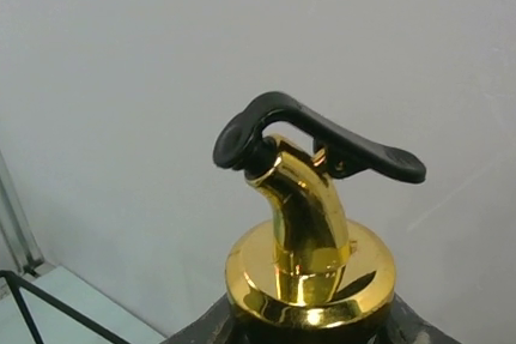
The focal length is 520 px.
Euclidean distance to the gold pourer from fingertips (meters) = 0.044
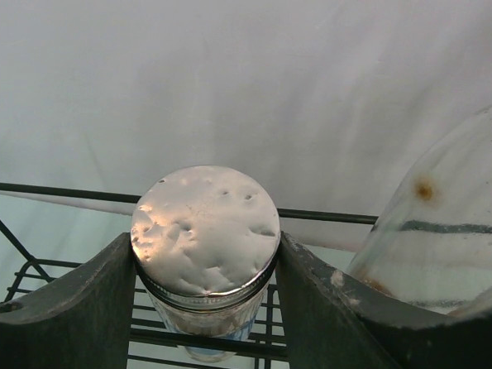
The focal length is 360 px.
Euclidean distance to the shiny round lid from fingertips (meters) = 0.018
